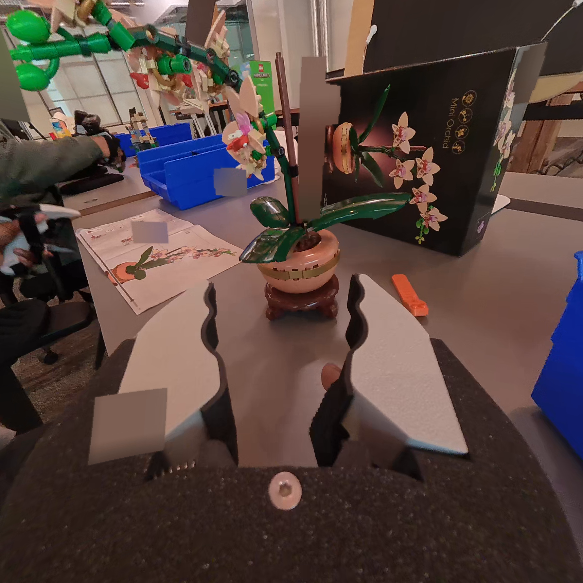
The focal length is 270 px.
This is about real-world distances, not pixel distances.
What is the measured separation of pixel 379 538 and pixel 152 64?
21.6cm

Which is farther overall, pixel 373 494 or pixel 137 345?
pixel 137 345

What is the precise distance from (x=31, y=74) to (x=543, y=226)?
1.699 ft

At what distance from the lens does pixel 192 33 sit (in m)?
1.121

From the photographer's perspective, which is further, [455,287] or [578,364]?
[455,287]

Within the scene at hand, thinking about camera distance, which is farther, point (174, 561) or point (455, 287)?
point (455, 287)

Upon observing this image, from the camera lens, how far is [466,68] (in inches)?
10.09

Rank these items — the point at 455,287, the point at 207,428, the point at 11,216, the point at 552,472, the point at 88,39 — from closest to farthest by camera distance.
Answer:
1. the point at 207,428
2. the point at 88,39
3. the point at 552,472
4. the point at 455,287
5. the point at 11,216

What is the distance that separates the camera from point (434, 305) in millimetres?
274

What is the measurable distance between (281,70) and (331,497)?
8.99 inches

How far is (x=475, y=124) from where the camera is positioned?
26.8 cm

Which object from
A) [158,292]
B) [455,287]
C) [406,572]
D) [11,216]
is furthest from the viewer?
[11,216]

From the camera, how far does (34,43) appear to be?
0.119 m

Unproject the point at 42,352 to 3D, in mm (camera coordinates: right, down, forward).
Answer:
(-1193, 298, 1280)

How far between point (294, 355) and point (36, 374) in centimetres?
156.1

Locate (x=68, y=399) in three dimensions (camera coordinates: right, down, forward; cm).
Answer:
(-91.1, 44.5, 108.5)

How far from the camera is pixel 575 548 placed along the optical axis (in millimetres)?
45

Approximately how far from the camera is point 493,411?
67 millimetres

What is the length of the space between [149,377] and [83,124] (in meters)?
1.323

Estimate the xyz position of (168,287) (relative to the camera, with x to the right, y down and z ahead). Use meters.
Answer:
(-0.165, -0.004, 0.363)

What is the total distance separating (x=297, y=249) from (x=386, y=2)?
42.1cm

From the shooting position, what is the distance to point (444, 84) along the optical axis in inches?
10.79

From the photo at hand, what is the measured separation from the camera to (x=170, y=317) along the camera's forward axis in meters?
0.096
